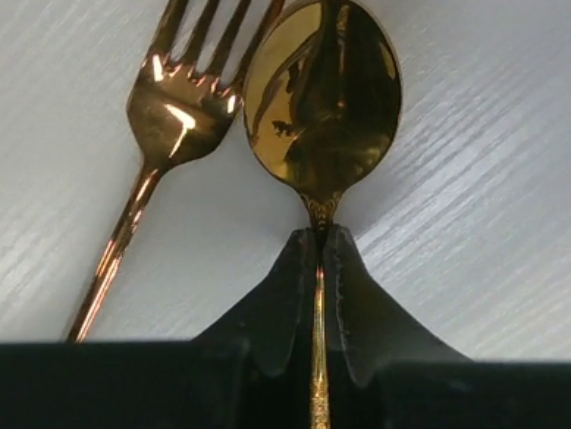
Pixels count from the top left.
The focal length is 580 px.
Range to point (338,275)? About 10.8 centimeters.
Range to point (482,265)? About 15.0 centimeters.
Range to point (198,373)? About 3.4 centimeters.
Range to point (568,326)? About 15.9 centimeters.
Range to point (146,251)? About 15.2 centimeters.
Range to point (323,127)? About 12.7 centimeters.
